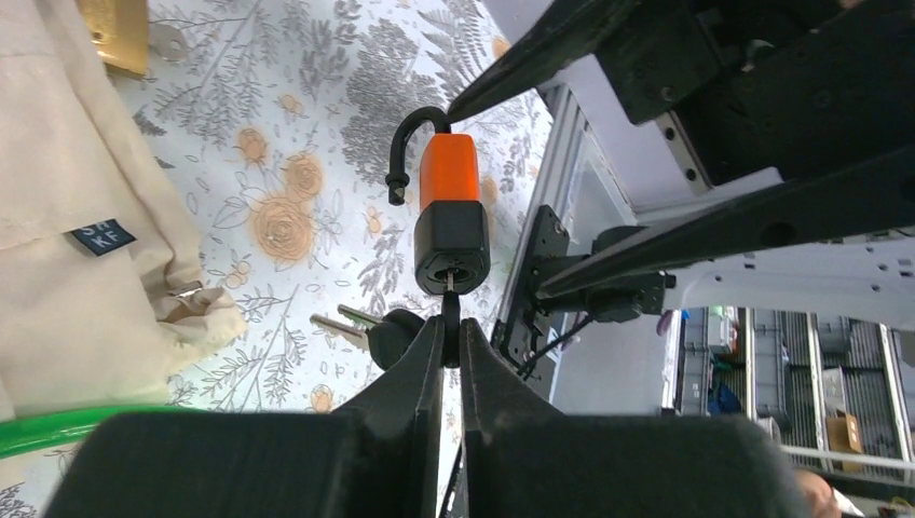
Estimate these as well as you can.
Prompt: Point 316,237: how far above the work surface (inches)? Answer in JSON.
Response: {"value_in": 0.0}

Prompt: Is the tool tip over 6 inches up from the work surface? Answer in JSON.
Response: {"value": true}

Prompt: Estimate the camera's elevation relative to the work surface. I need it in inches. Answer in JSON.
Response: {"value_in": 11.0}

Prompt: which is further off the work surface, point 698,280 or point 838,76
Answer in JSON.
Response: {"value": "point 838,76"}

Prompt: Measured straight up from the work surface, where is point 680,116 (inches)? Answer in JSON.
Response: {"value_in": 9.2}

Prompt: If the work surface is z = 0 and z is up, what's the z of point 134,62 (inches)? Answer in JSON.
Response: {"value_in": 0.6}

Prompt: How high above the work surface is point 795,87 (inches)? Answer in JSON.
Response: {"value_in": 10.8}

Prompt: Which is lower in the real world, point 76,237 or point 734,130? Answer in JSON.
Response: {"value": "point 76,237"}

